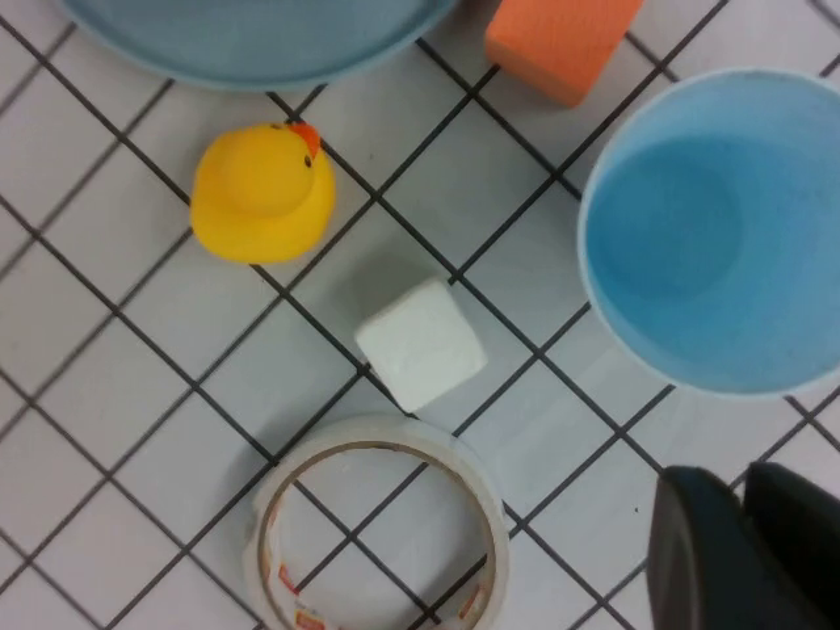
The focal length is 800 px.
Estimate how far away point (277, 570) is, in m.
0.29
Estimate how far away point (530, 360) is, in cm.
28.5
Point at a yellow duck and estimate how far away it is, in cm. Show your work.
Position in the image: (260, 196)
Endpoints: (192, 194), (335, 194)
Size in pixels = 335 - 192 = 143 px
True size ≈ 4.8 cm
Depth = focal length × true size / size in pixels = 800 × 4.8 / 143 = 26.9 cm
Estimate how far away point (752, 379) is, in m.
0.22
